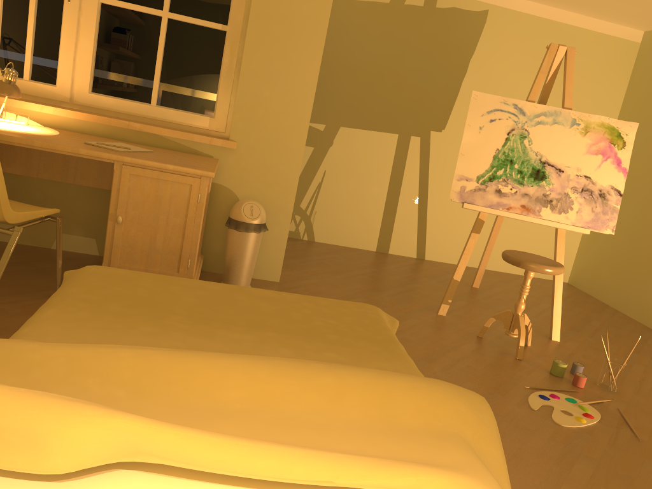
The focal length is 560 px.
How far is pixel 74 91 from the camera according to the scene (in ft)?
11.0

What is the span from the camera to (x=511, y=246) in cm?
541

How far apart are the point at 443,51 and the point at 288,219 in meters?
2.34

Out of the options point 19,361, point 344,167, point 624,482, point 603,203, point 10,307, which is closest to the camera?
point 19,361

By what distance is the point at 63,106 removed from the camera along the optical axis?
337 cm

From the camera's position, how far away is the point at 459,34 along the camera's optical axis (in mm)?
4848

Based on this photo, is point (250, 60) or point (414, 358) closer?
point (414, 358)

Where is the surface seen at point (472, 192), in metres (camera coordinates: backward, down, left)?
(-3.61, -0.33, -0.93)

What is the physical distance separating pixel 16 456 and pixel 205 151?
2.64m

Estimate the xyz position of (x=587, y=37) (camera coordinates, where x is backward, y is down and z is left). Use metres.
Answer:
(-5.02, -1.84, -2.33)

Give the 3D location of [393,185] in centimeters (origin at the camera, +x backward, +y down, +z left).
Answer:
(-508, -53, -60)

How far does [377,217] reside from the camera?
514cm

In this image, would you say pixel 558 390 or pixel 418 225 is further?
pixel 418 225

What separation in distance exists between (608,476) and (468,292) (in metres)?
2.35

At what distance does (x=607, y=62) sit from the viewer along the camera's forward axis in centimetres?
510

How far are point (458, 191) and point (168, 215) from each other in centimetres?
183

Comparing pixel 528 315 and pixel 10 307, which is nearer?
pixel 10 307

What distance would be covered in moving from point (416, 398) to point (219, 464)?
0.55 metres

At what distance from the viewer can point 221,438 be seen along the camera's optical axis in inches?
40.2

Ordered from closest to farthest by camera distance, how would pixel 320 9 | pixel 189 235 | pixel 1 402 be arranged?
1. pixel 1 402
2. pixel 189 235
3. pixel 320 9

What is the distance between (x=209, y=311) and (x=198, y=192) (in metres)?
1.14

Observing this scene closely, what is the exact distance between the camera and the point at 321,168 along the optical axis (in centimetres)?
495

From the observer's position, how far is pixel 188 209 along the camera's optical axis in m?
2.80
